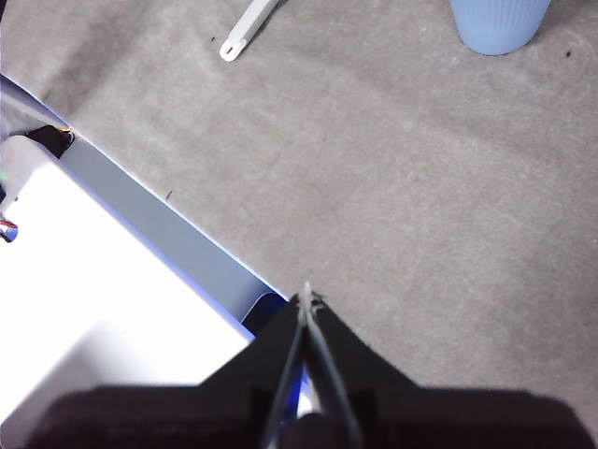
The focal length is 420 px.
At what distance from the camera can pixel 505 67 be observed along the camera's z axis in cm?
30.3

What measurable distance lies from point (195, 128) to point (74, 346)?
0.228m

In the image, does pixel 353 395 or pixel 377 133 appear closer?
pixel 353 395

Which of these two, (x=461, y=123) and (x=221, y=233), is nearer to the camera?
(x=461, y=123)

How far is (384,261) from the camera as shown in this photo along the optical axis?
0.300m

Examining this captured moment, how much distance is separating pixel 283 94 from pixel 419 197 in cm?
15.0

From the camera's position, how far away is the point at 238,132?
1.219 feet

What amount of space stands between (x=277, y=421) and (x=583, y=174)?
0.271 meters

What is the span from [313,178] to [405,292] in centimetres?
11.4

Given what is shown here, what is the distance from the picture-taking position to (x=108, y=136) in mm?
423

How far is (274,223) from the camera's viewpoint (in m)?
0.338

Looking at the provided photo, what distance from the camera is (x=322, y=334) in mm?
100

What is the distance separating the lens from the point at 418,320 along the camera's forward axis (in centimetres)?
28.3

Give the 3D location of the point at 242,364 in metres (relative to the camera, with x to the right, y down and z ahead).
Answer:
(-0.013, 0.029, 0.087)

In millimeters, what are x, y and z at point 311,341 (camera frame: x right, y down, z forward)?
(1, 31, 110)

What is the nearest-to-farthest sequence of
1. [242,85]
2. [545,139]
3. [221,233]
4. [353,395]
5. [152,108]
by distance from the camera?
1. [353,395]
2. [545,139]
3. [221,233]
4. [242,85]
5. [152,108]

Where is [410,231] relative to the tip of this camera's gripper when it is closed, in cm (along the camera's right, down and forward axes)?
(7.4, -2.0, 16.6)

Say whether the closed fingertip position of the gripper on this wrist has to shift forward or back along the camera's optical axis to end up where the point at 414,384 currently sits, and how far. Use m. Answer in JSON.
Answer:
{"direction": "back", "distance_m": 0.055}

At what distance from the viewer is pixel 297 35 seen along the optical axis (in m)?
0.374

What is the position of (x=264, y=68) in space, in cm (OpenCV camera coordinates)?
(-3.7, -13.8, 37.8)

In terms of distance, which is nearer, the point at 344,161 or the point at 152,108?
the point at 344,161

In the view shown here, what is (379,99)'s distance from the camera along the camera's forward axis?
0.332 metres

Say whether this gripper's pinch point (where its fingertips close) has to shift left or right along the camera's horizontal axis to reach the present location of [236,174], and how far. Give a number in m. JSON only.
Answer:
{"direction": "left", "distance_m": 0.060}

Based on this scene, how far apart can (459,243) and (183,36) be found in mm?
331

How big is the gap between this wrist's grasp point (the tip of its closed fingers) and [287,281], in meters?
0.190

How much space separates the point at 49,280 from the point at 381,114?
1.144ft

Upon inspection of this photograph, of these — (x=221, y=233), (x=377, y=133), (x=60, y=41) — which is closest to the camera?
(x=377, y=133)
